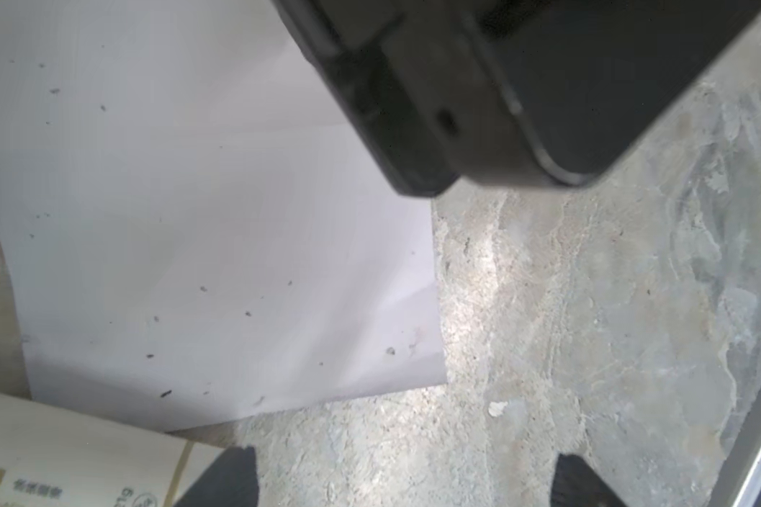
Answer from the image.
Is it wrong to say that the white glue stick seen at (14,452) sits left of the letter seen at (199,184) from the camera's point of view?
no
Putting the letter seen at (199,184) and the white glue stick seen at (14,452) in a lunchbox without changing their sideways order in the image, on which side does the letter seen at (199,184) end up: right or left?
right
